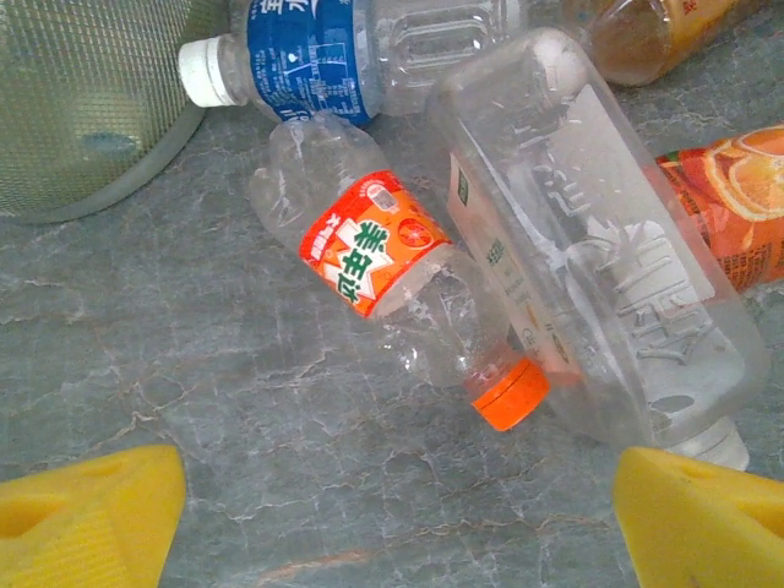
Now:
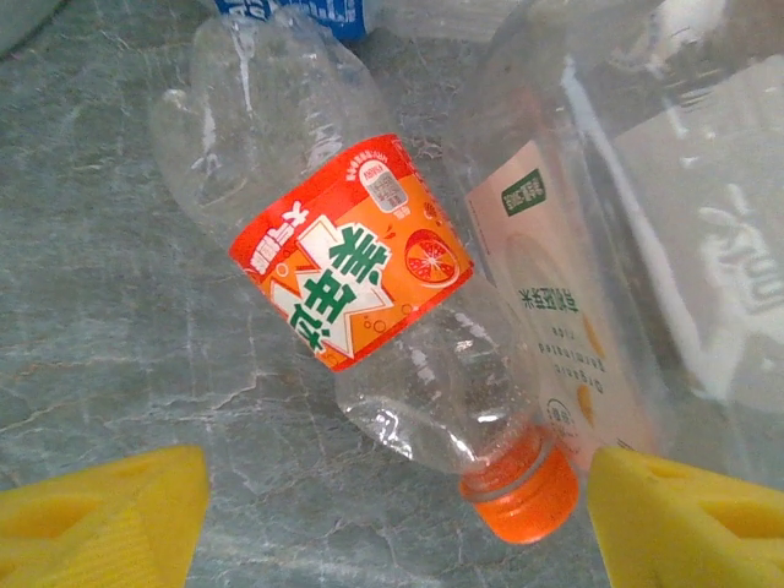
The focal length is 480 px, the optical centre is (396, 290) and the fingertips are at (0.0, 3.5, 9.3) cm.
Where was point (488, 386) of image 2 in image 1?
[468, 314]
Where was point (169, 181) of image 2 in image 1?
[262, 218]
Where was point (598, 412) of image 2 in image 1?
[538, 319]
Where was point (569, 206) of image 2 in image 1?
[480, 185]
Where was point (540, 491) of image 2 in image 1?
[515, 384]
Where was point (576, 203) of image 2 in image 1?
[480, 181]
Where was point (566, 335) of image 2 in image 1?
[510, 272]
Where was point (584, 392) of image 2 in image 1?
[529, 307]
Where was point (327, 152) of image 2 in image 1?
[348, 184]
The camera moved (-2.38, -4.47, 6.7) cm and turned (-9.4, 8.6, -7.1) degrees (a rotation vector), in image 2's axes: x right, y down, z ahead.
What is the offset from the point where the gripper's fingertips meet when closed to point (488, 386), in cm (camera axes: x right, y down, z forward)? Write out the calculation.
In image 1: (468, 314)
Lens distortion: small
Corrected for the turn = (468, 314) rotated by (9.4, -8.6, 7.1) degrees = (397, 239)
Shift in y = 239 − 386 = -147 px
Pixels from centre = 239 − 290 = -51 px
Depth = (focal length × move down − pixels from centre × move ahead) ÷ shift = (480 × (-4.47) − (-51) × 6.7) ÷ (-147) = (-2145.6 − (-341.7)) ÷ (-147) = -1803.9 ÷ (-147) = 12.3 cm
Right of the camera = (x − centre x) × depth ÷ focal length = (488 − 396) × 12.3 ÷ 480 = 2.4 cm
Down from the camera = (y − centre y) × depth ÷ focal length = (386 − 290) × 12.3 ÷ 480 = 2.5 cm
Offset = (right, down, depth) − fingertips = (2.4, 2.5, 12.3) − (0.0, 3.5, 9.3) = (2.4, -1.0, 3.0) cm
Between the fingers? no
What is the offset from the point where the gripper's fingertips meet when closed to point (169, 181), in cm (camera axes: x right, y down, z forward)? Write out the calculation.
In image 1: (262, 218)
Lens distortion: small
Corrected for the turn = (262, 218) rotated by (9.4, -8.6, 7.1) degrees = (189, 105)
Shift in y = 105 − 181 = -76 px
Pixels from centre = 105 − 290 = -185 px
Depth = (focal length × move down − pixels from centre × move ahead) ÷ shift = (480 × (-4.47) − (-185) × 6.7) ÷ (-76) = (-2145.6 − (-1239.5)) ÷ (-76) = -906.1 ÷ (-76) = 11.9 cm
Right of the camera = (x − centre x) × depth ÷ focal length = (169 − 396) × 11.9 ÷ 480 = -5.6 cm
Down from the camera = (y − centre y) × depth ÷ focal length = (181 − 290) × 11.9 ÷ 480 = -2.7 cm
Offset = (right, down, depth) − fingertips = (-5.6, -2.7, 11.9) − (0.0, 3.5, 9.3) = (-5.6, -6.2, 2.6) cm
Between the fingers? no
